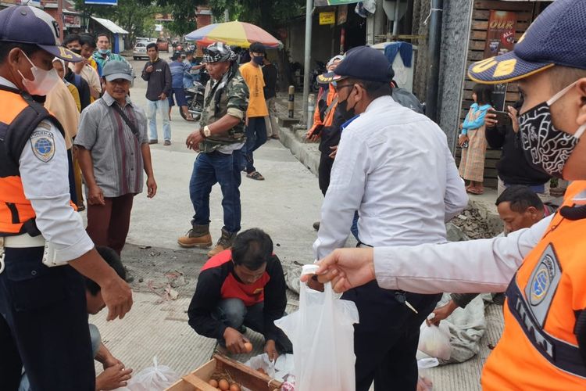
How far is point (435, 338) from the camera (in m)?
3.094
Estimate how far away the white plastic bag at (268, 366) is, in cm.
302.5
